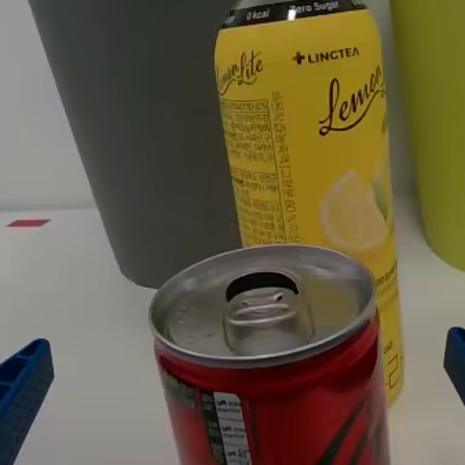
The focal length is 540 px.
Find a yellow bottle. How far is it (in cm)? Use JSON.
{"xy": [300, 83], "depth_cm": 17.7}
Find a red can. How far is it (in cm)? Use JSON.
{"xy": [275, 394], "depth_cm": 10.3}
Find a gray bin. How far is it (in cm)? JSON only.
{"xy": [128, 28], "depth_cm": 29.0}
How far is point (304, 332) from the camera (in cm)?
10.8
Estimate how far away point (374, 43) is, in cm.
19.0
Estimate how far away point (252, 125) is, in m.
0.19
